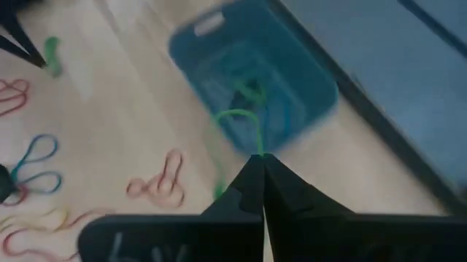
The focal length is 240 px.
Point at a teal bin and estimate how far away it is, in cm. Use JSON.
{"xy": [252, 70], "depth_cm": 36.8}
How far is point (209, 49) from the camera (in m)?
0.358
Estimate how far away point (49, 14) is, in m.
0.406
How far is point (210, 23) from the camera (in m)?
0.326
